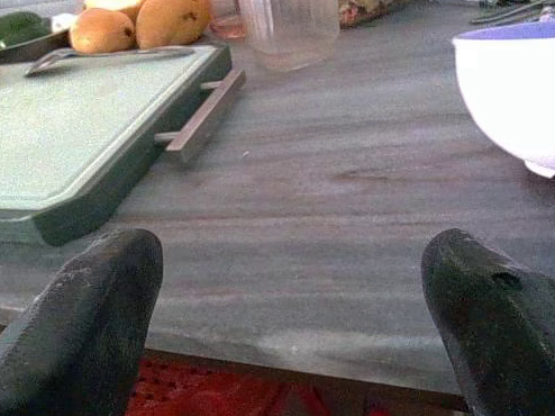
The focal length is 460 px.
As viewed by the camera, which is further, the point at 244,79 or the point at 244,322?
the point at 244,79

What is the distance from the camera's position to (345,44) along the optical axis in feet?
1.455

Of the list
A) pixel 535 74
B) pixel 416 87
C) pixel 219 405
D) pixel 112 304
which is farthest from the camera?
pixel 219 405

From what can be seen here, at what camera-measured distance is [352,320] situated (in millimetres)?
175

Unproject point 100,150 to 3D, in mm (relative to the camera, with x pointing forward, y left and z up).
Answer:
(287, 112, 37)

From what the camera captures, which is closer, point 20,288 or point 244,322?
point 244,322

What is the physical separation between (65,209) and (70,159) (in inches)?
2.28

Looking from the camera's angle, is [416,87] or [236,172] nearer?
[236,172]

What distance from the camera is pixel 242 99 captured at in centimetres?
37.4

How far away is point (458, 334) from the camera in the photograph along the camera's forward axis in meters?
0.085

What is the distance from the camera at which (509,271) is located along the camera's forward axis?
0.256 feet

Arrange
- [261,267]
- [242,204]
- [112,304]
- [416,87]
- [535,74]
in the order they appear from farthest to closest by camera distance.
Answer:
[416,87], [242,204], [261,267], [535,74], [112,304]

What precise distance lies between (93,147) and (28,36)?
0.390m

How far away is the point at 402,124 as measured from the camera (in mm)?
296

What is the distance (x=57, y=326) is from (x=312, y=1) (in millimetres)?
385

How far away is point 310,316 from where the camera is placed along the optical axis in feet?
0.588

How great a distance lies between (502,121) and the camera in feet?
0.607

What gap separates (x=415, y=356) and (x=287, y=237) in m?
0.085

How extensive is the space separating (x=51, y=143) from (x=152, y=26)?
233 millimetres

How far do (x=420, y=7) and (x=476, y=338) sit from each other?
0.501 metres

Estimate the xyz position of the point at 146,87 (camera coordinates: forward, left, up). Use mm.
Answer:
(375, 108, 99)

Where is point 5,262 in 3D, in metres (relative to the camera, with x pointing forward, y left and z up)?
(0.240, 0.147, -0.029)

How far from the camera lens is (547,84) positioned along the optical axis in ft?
0.542
